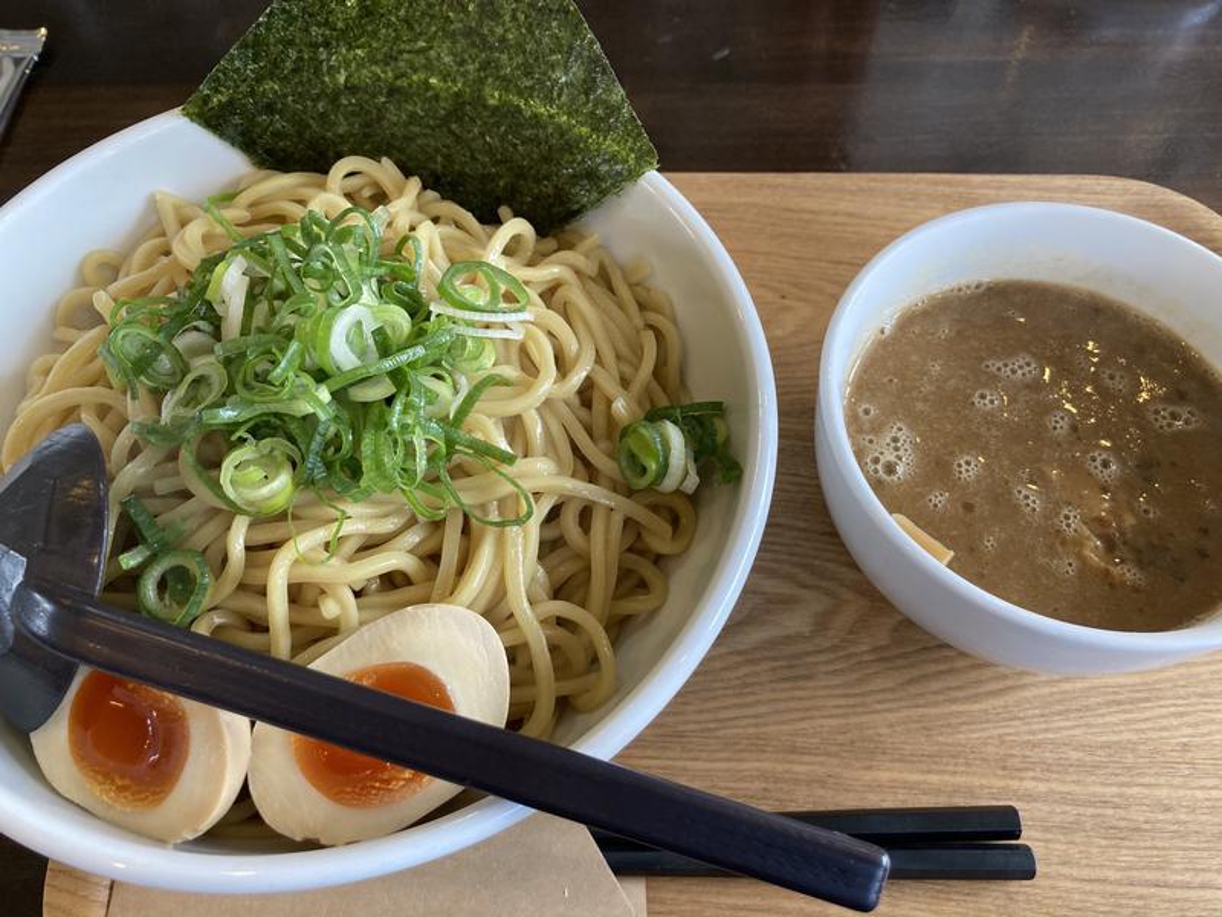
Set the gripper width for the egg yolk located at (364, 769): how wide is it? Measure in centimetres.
Width-wise, the egg yolk located at (364, 769) comes in at 3.0 cm.
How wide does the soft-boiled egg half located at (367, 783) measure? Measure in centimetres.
The soft-boiled egg half located at (367, 783) has a width of 4.2 cm.
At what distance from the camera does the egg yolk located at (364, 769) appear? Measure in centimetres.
The egg yolk located at (364, 769) sits 28.7 cm from the camera.
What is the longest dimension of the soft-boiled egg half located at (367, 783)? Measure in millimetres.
The estimate for the length of the soft-boiled egg half located at (367, 783) is 64 mm.
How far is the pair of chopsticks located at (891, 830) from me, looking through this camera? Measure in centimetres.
The range from the camera to the pair of chopsticks located at (891, 830) is 30.7 cm.
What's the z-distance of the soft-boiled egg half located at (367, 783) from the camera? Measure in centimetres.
From the lens, the soft-boiled egg half located at (367, 783) is about 28.6 cm away.
